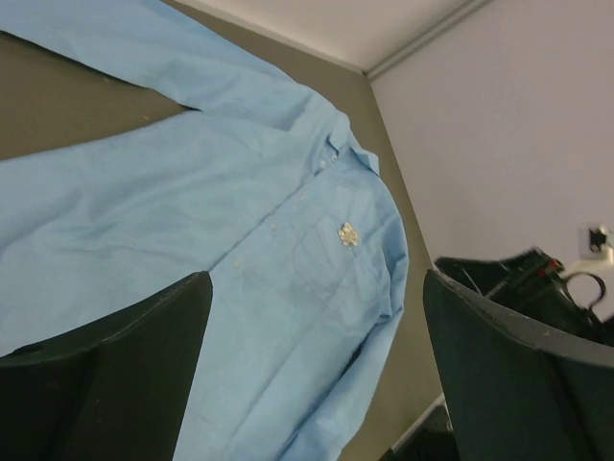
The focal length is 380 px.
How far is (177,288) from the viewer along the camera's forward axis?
0.120 m

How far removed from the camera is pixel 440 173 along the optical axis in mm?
843

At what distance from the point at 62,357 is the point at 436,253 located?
2.831 feet

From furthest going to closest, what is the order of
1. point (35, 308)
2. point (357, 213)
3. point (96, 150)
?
point (357, 213) → point (96, 150) → point (35, 308)

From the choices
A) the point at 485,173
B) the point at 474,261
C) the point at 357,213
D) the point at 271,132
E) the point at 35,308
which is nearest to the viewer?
the point at 35,308

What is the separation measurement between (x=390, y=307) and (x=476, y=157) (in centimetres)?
40.0

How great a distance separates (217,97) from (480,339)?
464mm

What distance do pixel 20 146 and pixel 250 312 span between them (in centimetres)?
28.0

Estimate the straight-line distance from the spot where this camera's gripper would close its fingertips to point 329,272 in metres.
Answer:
0.422

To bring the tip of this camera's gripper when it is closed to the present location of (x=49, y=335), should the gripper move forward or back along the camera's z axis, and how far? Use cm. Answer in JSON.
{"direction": "forward", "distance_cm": 15.2}

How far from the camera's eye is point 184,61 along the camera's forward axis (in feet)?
1.478

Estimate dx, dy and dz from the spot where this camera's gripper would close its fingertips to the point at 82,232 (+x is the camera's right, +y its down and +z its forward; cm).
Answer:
(-21.0, -1.8, 18.9)

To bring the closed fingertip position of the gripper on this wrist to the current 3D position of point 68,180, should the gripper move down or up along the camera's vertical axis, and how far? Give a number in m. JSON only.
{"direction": "up", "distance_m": 0.066}

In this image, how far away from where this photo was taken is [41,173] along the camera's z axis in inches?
12.94

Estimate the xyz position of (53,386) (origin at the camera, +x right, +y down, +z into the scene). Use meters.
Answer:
(-0.043, 0.026, 0.062)

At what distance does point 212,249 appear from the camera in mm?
435

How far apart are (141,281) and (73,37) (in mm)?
258

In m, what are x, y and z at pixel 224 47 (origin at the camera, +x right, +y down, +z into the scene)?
(-0.123, -0.256, 0.519)

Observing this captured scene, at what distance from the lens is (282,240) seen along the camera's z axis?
522mm

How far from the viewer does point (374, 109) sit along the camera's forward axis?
86.9 centimetres

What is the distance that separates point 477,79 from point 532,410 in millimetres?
845

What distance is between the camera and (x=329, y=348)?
525 millimetres

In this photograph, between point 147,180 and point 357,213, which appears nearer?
point 147,180

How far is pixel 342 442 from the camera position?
0.445 meters

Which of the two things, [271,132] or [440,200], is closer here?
[271,132]

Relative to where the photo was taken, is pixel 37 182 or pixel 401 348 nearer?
pixel 37 182

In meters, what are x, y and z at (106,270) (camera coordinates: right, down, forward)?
(-0.190, 0.036, 0.346)
